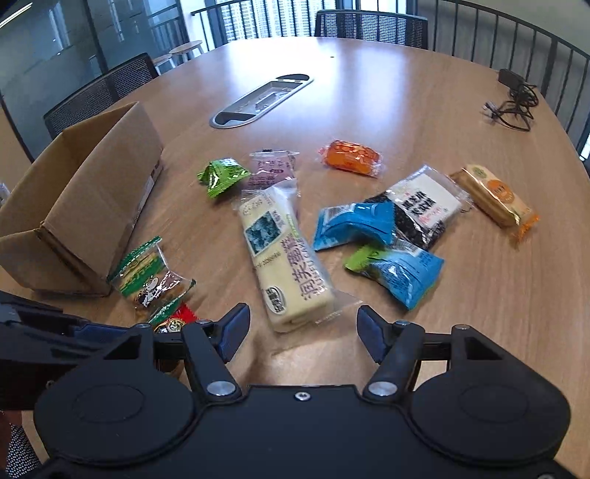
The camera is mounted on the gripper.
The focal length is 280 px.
Which one is more in the foreground, the round wooden table @ (x=406, y=111) or the orange packet @ (x=350, y=157)?
Answer: The orange packet
Work out which of the black-and-white packet @ (x=424, y=206) and the long cream bread packet @ (x=284, y=258) is closer to the camera.
Answer: The long cream bread packet
Judging by the image, how wide do you think the long cream bread packet @ (x=284, y=258) is?
Answer: 4.2 centimetres
What is the direct line distance between the green pouch @ (x=221, y=175) and the orange biscuit bar @ (x=494, y=195)?
Answer: 26.7 centimetres
Find the distance between the green pouch @ (x=221, y=175) and the camera.
Answer: 26.0 centimetres
